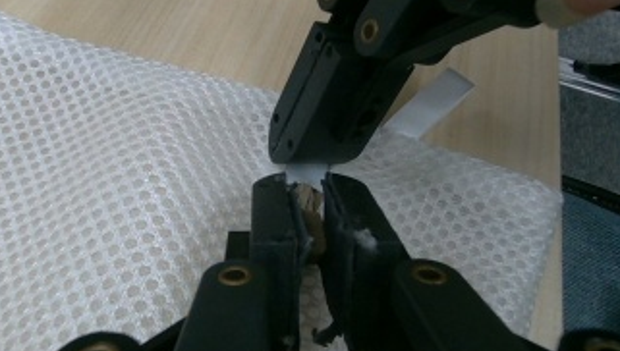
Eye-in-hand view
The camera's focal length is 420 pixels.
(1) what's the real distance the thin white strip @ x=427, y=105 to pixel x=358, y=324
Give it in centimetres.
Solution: Around 7.3 cm
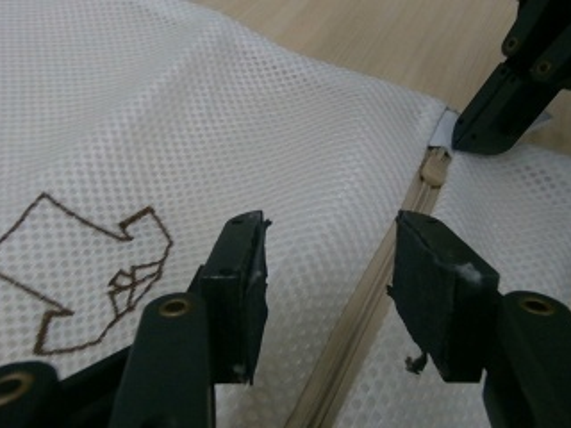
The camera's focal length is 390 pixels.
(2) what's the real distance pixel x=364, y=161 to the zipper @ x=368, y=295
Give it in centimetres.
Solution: Around 6.2 cm
